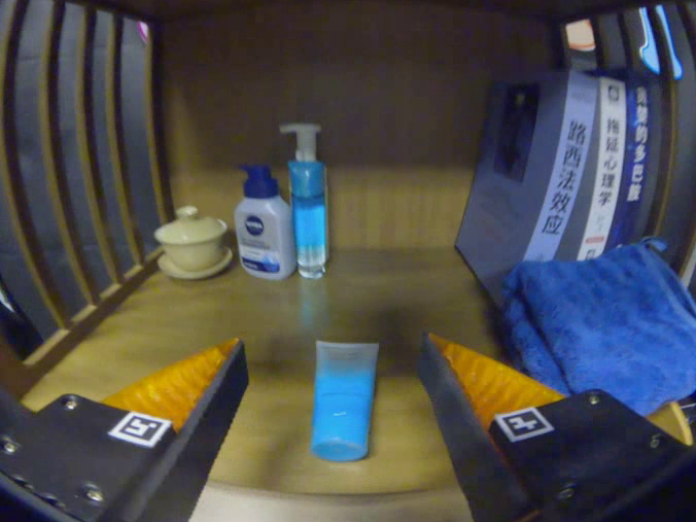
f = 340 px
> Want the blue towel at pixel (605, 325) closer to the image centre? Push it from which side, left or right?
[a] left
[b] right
[b]
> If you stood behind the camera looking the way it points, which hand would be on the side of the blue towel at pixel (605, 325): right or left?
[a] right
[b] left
[a]
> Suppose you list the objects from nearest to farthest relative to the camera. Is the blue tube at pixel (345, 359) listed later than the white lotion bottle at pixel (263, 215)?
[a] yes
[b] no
[b]
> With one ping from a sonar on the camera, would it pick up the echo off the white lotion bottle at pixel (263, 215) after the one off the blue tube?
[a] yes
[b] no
[a]
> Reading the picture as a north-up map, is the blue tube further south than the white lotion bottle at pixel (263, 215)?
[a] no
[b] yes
[b]
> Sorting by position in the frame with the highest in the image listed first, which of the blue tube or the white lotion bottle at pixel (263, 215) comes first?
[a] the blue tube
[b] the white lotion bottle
[b]
